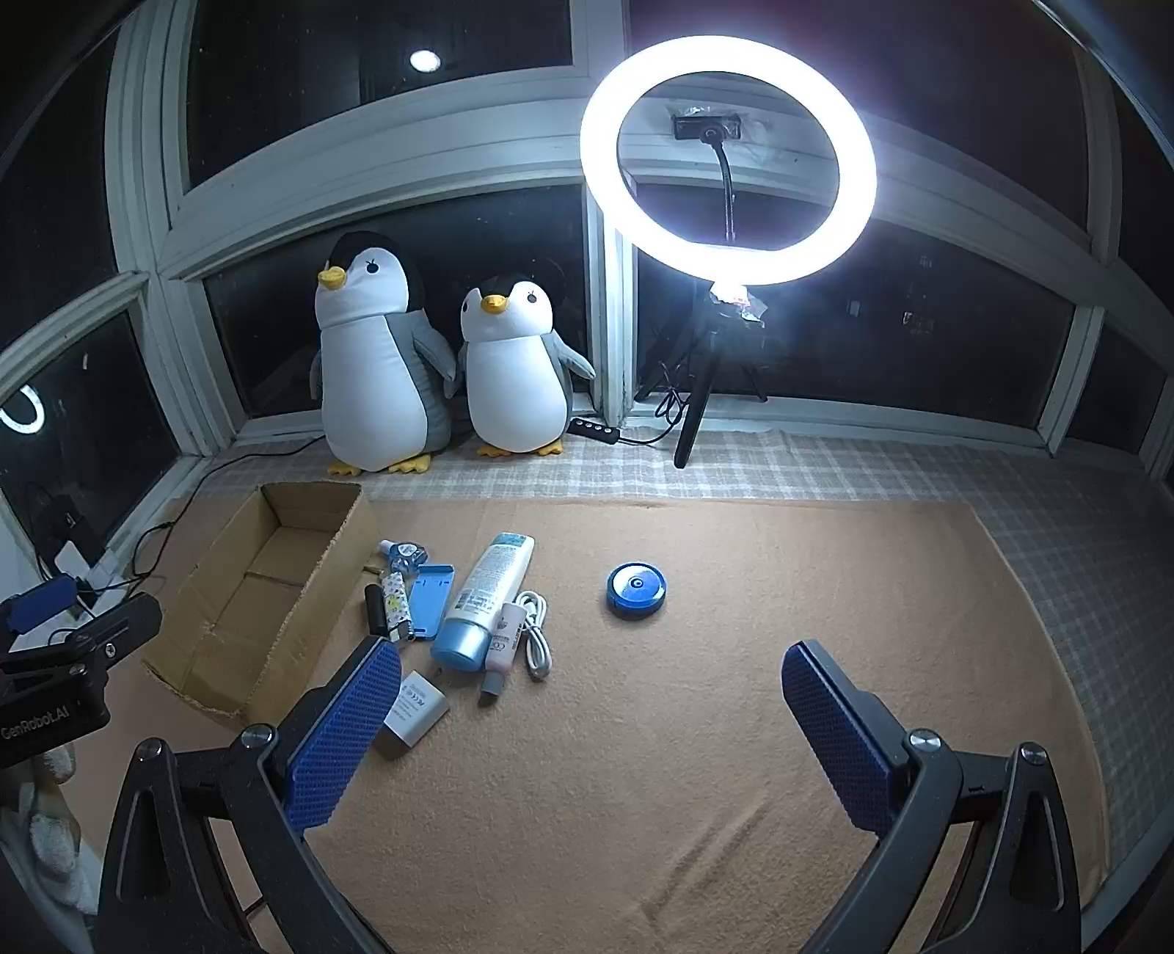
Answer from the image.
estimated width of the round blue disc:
5cm
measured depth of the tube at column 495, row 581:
36cm
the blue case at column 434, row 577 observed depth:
40cm
